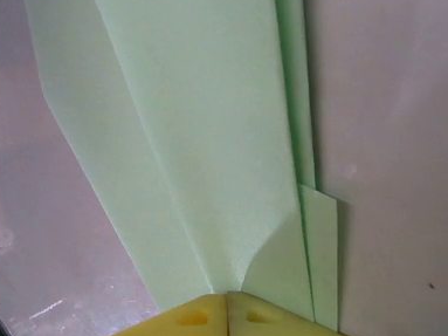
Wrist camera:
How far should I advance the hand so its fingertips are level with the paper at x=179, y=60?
1.2cm

